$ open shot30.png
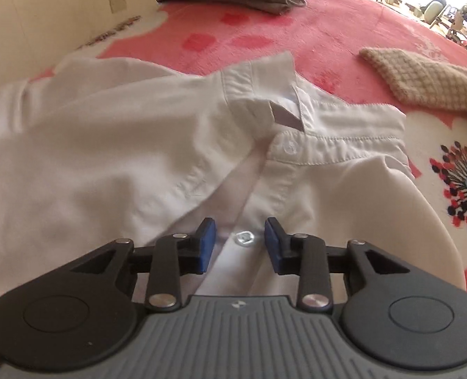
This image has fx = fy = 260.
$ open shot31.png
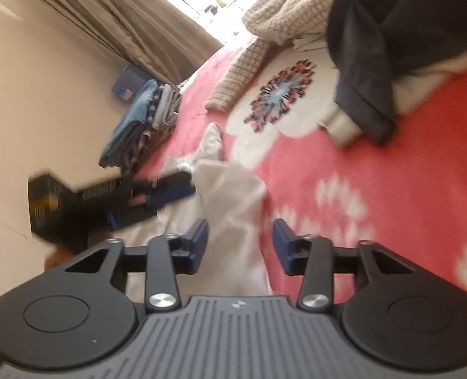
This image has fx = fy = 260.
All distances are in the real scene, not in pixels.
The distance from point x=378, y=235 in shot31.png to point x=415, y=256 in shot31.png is 0.03 m.
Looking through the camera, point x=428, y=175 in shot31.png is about 0.15 m away.
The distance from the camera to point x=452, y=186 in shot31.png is 0.13 m.
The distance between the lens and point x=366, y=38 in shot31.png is 0.18 m.
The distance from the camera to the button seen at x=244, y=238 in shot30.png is 0.14 m.
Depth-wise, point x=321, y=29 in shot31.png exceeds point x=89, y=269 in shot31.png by 0.22 m.
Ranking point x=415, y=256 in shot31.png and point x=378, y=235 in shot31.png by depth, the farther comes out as point x=378, y=235 in shot31.png.
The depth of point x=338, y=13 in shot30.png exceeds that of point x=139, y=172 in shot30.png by 0.24 m.
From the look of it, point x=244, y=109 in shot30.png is 0.18 m from the camera.
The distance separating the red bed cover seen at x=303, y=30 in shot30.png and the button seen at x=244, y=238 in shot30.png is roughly 0.36 m.
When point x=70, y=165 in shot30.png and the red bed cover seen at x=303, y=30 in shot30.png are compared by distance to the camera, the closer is point x=70, y=165 in shot30.png.
